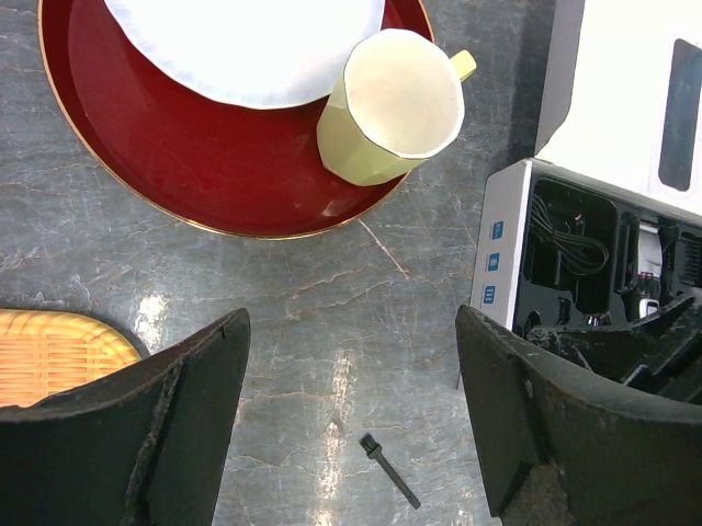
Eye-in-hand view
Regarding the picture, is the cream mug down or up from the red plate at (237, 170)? up
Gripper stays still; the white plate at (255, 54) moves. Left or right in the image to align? right
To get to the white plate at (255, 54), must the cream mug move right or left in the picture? left
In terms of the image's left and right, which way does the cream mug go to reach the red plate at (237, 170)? left
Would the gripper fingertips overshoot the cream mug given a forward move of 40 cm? yep
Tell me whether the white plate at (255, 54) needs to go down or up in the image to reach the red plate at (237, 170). down
